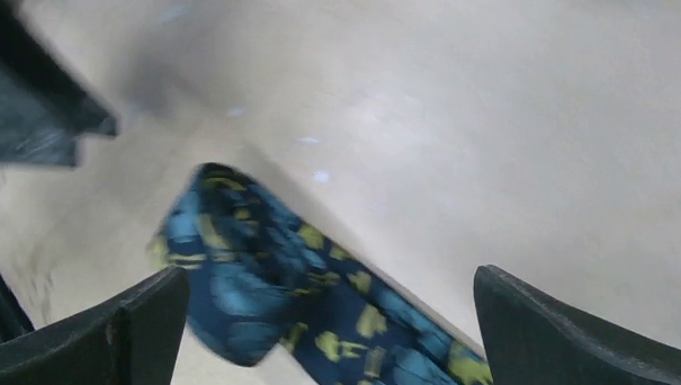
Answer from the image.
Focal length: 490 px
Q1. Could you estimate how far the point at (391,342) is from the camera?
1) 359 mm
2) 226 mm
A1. 2

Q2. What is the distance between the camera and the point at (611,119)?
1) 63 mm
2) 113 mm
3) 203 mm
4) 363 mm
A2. 3

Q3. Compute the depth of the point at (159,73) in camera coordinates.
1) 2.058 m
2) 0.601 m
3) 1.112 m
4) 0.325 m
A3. 4

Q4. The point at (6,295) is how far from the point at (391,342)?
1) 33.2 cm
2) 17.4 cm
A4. 1

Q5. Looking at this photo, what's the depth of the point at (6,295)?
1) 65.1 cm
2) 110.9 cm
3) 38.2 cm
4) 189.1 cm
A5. 3

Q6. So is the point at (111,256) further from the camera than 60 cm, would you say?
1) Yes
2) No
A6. 2

